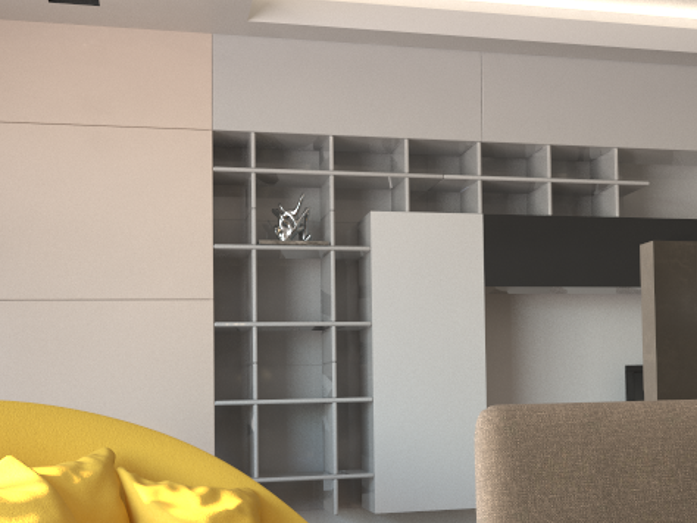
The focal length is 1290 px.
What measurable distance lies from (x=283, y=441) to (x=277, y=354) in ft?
1.25

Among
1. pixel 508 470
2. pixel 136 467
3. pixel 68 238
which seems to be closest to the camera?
pixel 508 470

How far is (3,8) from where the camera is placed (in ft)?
17.5

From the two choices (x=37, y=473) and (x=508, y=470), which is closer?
(x=508, y=470)

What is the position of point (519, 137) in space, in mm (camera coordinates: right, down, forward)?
(755, -554, 5740)

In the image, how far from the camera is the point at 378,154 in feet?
19.7

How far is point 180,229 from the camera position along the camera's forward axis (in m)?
5.50

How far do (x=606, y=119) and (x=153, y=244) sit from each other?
6.69 feet

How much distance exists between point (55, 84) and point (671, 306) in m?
3.60

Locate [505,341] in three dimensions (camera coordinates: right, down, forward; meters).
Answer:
(0.72, 0.37, 6.03)

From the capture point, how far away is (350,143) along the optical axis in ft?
19.0

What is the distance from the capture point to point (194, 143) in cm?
554

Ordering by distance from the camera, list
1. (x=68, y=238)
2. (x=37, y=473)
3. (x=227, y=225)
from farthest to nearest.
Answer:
(x=227, y=225) → (x=68, y=238) → (x=37, y=473)

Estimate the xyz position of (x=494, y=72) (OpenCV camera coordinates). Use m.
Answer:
(0.65, -0.84, 5.76)

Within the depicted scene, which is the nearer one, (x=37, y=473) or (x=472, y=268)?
(x=37, y=473)

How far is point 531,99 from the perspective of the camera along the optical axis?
5.77 metres

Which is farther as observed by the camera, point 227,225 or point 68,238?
point 227,225

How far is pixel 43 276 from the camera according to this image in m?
5.41

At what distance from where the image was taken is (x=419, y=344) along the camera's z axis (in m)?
5.58

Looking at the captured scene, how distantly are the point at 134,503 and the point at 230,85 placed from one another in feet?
7.23

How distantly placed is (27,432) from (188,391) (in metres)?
1.36

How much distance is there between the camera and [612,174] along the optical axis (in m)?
5.83

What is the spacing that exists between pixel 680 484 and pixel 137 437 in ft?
10.1
